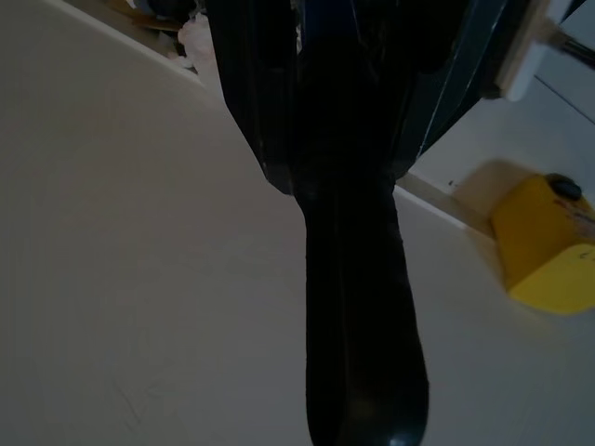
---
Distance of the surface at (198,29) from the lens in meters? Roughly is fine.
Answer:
0.56 metres
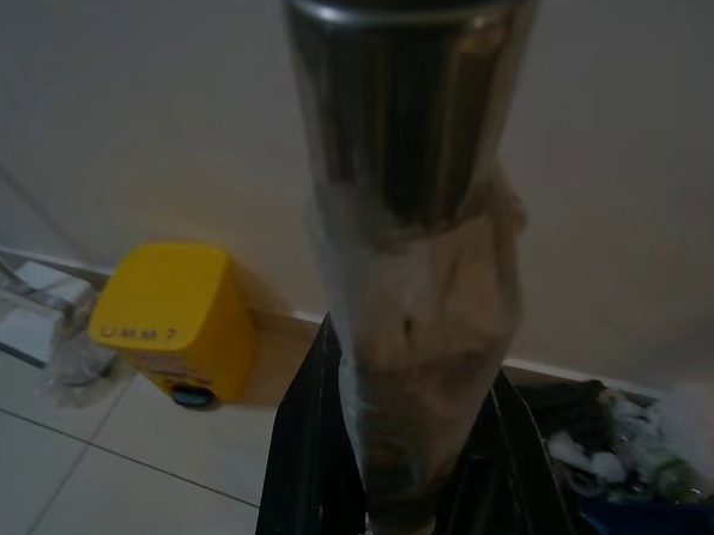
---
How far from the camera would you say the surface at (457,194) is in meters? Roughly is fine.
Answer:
0.07 metres
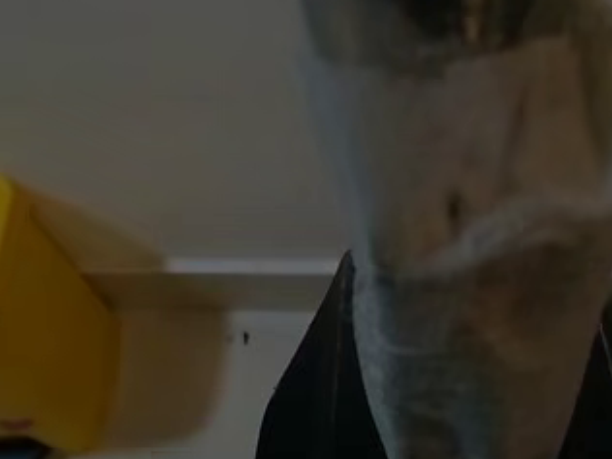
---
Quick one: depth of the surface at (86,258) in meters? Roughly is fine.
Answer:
0.99 metres
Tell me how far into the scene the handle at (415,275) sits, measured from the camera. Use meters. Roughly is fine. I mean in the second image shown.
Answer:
0.06 metres
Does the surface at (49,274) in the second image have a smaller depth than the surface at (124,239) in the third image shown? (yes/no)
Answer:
No
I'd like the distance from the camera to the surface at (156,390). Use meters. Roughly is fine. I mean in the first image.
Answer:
0.37 metres
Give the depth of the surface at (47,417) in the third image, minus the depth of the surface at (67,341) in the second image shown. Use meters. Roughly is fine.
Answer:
-0.25 metres
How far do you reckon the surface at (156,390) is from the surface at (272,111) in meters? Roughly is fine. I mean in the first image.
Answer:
0.38 metres
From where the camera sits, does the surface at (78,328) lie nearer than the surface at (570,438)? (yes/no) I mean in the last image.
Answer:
No
